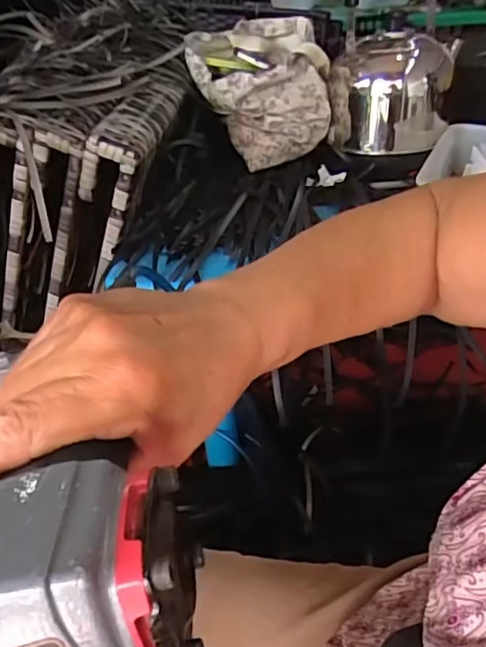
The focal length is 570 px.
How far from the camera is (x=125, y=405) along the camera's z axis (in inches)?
8.29

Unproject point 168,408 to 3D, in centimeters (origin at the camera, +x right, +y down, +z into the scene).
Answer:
(-3.0, 3.4, 22.7)

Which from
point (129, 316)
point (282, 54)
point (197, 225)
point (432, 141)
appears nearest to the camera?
point (129, 316)

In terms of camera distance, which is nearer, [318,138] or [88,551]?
[88,551]

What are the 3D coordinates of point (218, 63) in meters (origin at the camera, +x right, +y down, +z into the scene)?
(-0.040, -0.425, 0.978)

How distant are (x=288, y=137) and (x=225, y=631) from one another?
757 mm

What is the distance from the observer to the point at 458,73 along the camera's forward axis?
3.677ft

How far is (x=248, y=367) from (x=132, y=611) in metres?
0.139

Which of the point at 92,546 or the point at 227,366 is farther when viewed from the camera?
the point at 227,366

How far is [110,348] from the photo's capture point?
21.6 cm

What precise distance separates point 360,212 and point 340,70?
67.3 centimetres

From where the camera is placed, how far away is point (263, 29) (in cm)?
107.0

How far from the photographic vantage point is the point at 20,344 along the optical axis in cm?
34.4

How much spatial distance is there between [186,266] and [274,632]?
1.561ft

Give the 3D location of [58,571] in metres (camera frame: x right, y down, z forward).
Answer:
(-0.045, 0.061, 0.137)

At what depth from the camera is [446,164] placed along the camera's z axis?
930 millimetres

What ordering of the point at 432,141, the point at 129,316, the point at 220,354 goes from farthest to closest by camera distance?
1. the point at 432,141
2. the point at 220,354
3. the point at 129,316

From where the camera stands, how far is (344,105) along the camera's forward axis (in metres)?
0.989

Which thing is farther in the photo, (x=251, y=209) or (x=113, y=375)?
(x=251, y=209)

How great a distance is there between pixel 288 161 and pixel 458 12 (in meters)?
1.909

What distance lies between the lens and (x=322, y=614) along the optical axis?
421 mm

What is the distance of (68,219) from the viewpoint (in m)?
0.777

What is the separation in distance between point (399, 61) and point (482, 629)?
2.853 ft
